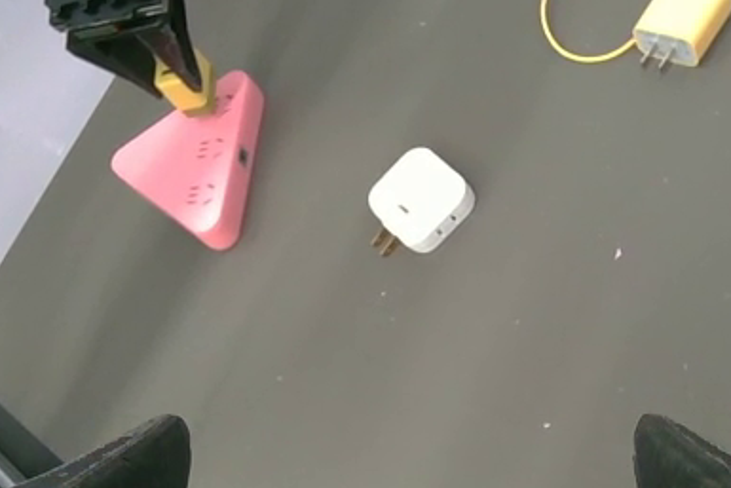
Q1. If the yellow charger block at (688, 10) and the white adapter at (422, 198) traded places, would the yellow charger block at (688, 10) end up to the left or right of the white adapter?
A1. left

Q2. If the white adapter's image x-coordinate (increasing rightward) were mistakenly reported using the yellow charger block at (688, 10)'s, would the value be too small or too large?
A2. too large

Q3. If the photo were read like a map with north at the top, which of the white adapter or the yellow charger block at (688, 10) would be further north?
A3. the yellow charger block

